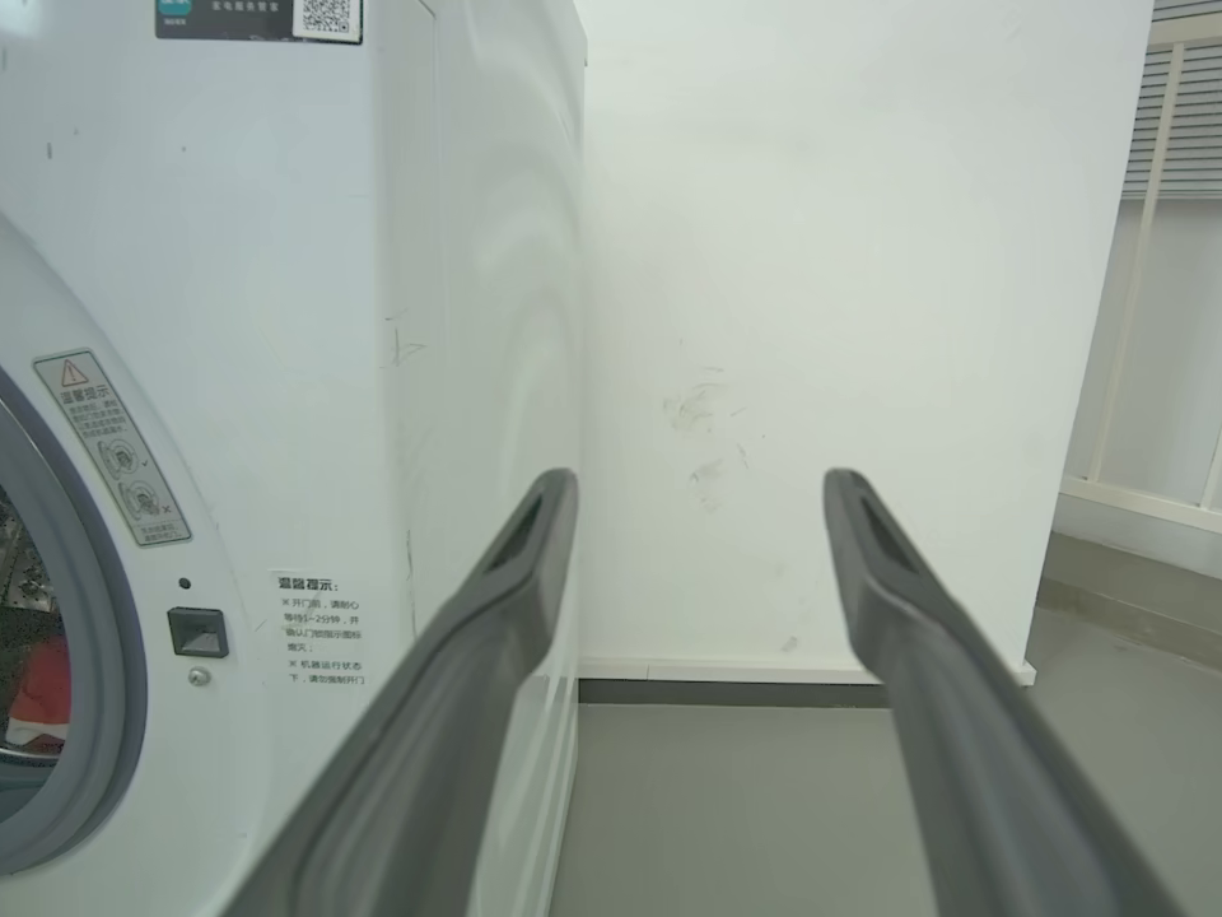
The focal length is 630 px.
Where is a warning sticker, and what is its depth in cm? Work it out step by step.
Position in the image: (98, 415)
Opposite edges: (60, 355), (170, 541)
Span in pixels = √((170 - 60)² + (541 - 355)²) = 216 px
Physical span ≈ 8.2 cm
Distance = focal length · physical span / span in pixels = 630 · 8.2 / 216 = 23.9 cm
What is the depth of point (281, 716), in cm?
25.3
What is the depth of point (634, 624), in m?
0.967
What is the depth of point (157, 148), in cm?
19.7
